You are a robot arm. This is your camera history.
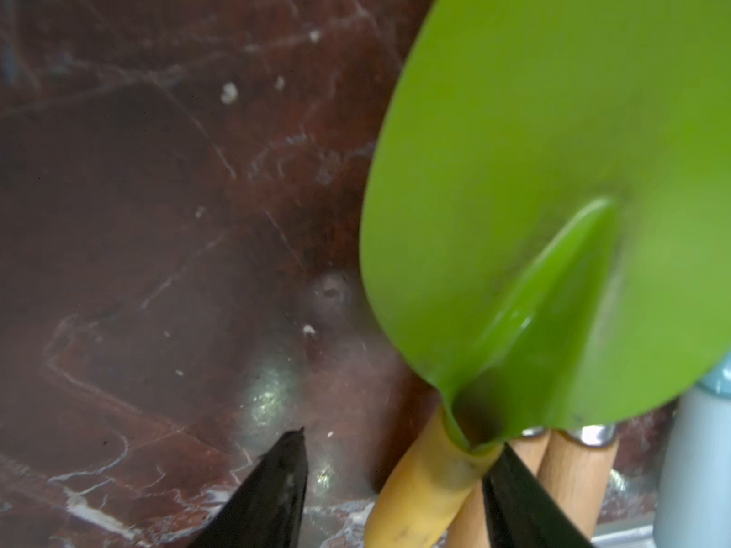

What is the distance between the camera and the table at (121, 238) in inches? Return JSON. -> {"result_in": 3.1}
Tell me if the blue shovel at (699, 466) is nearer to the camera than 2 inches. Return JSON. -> {"result": false}
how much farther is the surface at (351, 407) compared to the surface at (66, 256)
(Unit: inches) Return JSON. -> {"result_in": 1.2}
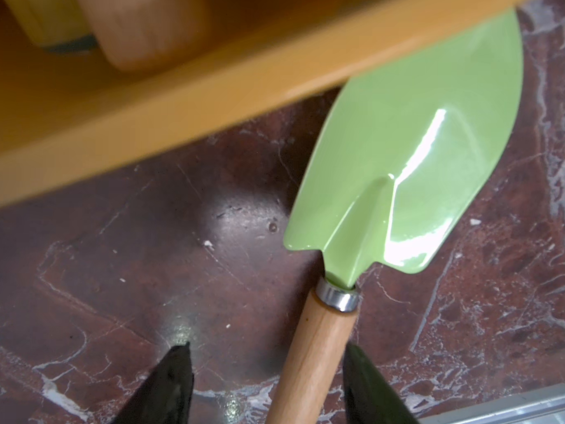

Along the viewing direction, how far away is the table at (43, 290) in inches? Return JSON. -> {"result_in": 4.8}
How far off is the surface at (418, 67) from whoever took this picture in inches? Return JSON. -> {"result_in": 3.5}
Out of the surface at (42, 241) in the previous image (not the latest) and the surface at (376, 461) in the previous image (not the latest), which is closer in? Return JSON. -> {"result": "surface at (42, 241) in the previous image (not the latest)"}
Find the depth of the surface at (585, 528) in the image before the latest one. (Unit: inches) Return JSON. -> {"result_in": 4.2}
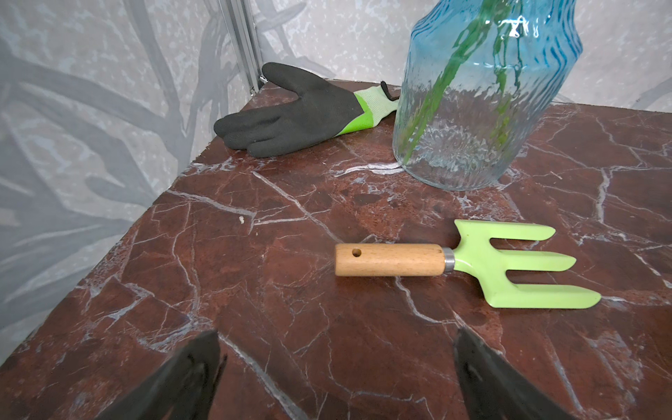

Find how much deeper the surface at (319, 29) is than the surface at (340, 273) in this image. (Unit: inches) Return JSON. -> {"result_in": 8.0}
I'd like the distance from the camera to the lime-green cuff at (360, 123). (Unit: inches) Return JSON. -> {"result_in": 11.6}
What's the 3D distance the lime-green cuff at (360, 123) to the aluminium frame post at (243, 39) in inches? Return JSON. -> {"result_in": 9.9}
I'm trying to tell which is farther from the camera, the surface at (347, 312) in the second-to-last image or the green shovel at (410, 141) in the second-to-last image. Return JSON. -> {"result": "surface at (347, 312) in the second-to-last image"}
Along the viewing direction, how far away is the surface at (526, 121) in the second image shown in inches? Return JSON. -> {"result_in": 4.3}
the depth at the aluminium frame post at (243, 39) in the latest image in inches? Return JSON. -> {"result_in": 14.9}
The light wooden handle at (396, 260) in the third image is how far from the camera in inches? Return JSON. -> {"result_in": 6.6}
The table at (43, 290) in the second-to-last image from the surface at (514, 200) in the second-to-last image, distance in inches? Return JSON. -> {"result_in": 8.5}
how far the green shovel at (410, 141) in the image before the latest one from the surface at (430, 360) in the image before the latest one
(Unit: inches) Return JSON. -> {"result_in": 5.3}
